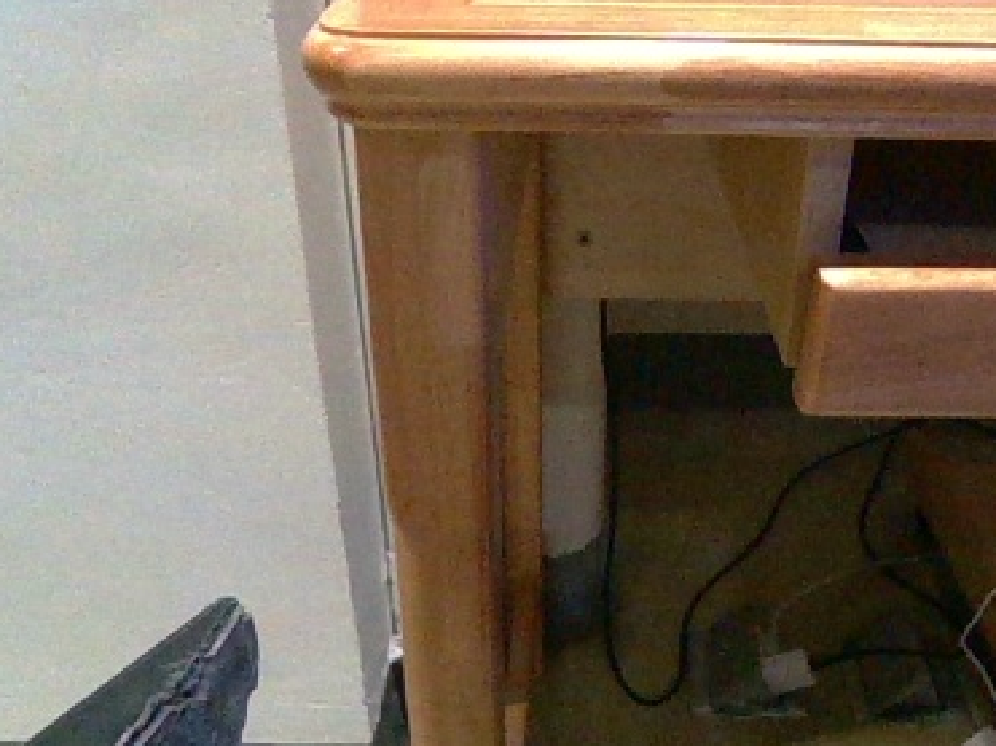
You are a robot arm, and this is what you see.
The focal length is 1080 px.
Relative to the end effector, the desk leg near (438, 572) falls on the left.
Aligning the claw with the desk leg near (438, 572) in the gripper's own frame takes 64 mm to the left and 183 mm down.
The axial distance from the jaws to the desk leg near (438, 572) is 247 mm.
